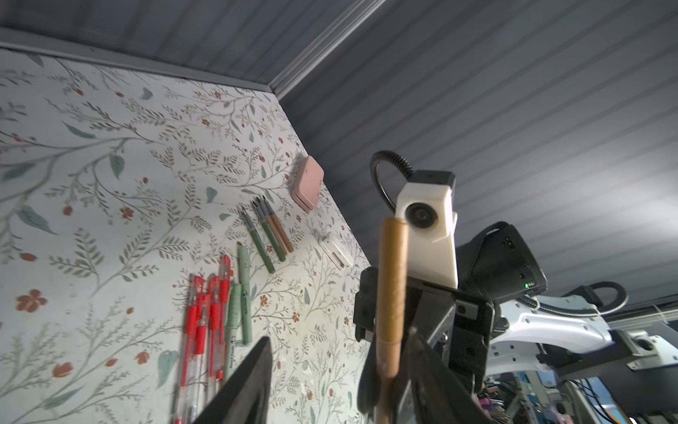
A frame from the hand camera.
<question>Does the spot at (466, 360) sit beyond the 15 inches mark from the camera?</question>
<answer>No</answer>
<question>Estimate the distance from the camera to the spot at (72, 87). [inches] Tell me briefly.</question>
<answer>The depth is 11.2 inches.</answer>
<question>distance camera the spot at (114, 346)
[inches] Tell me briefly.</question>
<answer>Roughly 8.9 inches from the viewpoint.</answer>
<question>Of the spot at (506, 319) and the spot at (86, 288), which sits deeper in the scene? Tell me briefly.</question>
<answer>That's the spot at (506, 319).</answer>
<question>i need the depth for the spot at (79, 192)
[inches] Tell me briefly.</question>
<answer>About 9.9 inches from the camera.</answer>
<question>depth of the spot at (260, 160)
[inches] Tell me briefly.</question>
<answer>20.6 inches from the camera.</answer>
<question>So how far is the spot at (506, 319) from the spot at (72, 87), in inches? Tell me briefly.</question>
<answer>It comes to 22.6 inches.</answer>
